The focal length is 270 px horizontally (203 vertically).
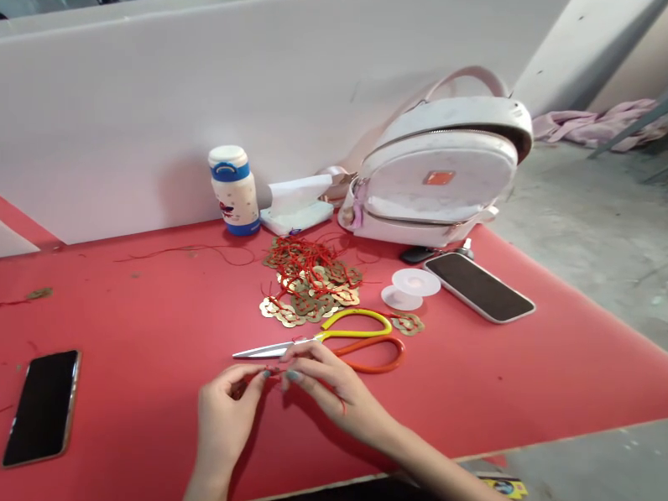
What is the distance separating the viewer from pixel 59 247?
44.9 cm

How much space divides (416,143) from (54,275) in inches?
27.58

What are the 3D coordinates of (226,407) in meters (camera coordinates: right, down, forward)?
(-0.106, 0.215, 0.243)

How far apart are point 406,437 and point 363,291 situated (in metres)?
0.249

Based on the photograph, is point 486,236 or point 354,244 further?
point 486,236

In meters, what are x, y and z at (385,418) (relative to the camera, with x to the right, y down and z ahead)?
(0.048, 0.218, 0.275)

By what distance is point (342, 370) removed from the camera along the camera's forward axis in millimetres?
289

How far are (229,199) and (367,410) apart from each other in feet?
1.391

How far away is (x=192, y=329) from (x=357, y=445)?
28.5cm

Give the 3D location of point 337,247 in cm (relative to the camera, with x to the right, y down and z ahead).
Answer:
(0.2, -0.6, 54.7)

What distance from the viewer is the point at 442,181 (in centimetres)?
43.6

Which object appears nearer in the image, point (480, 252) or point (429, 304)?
point (429, 304)

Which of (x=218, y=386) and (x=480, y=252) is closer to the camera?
(x=218, y=386)

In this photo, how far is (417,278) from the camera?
0.432 metres

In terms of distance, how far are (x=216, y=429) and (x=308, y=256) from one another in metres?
0.347

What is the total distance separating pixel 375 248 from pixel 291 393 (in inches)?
13.90

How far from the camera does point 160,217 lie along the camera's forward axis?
1.706 feet

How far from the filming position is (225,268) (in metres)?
0.470

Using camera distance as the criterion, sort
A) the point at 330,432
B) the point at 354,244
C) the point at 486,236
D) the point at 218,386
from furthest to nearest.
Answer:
the point at 486,236 → the point at 354,244 → the point at 330,432 → the point at 218,386

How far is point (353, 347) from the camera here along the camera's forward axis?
1.283ft

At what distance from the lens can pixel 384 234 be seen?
51.5 centimetres

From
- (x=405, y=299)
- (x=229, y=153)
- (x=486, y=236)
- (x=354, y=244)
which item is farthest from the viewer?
(x=486, y=236)

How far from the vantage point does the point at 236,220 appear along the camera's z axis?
0.485m
